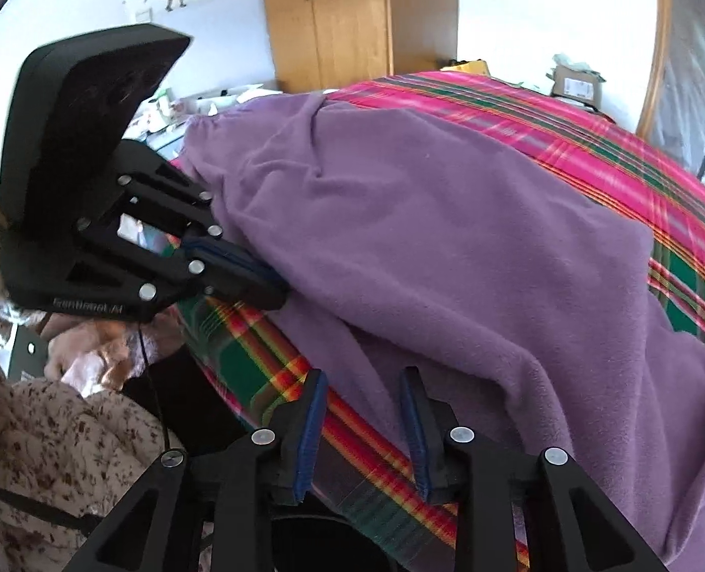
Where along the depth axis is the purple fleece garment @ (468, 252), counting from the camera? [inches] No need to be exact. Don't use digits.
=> Six inches.
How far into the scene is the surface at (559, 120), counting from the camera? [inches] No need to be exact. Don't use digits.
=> Fourteen inches.
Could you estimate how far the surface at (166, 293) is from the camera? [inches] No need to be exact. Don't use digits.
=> Four inches.
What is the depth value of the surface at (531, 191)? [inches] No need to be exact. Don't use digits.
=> Six inches.
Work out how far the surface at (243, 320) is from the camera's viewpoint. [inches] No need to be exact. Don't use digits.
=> Six inches.
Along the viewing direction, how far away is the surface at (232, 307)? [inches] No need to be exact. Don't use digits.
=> Six inches.
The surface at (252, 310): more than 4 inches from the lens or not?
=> Yes.
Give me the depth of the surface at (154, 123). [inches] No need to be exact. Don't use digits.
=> Thirty-five inches.
